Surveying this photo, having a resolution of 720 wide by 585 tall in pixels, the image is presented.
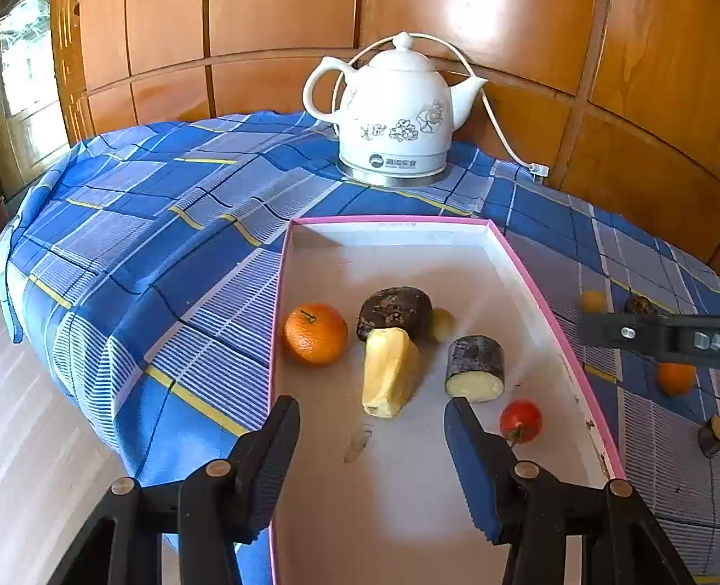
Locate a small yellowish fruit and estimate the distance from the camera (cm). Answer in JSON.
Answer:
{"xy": [441, 325], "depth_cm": 21.7}

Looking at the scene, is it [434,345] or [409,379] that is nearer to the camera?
[409,379]

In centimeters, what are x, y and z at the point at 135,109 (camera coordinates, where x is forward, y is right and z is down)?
(77.4, -71.2, -59.1)

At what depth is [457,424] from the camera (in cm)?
9.5

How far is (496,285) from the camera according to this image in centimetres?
27.6

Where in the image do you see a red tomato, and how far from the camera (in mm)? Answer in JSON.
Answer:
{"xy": [520, 419], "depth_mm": 163}

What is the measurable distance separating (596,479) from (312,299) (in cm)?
23.7

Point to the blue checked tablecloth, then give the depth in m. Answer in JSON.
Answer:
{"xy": [165, 239], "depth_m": 0.307}

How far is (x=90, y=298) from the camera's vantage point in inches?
9.19

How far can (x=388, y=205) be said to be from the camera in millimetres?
368

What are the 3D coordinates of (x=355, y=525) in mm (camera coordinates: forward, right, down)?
(141, -3, 117)

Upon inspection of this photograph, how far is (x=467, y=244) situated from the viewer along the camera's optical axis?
31.2cm

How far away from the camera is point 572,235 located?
0.366m

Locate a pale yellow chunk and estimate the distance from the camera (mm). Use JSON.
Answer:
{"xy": [389, 371], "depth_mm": 173}

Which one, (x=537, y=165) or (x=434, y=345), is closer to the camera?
(x=434, y=345)

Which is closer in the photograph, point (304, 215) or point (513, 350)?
point (513, 350)

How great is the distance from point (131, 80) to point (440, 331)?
3.723ft

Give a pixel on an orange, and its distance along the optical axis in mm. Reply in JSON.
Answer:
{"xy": [315, 333], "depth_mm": 191}

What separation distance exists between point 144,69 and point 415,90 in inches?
33.94

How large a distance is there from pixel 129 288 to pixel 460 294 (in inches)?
11.68

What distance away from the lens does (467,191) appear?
0.413 meters

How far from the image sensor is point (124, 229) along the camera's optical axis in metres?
0.342

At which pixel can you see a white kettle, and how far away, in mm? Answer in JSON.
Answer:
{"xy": [398, 114], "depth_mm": 350}
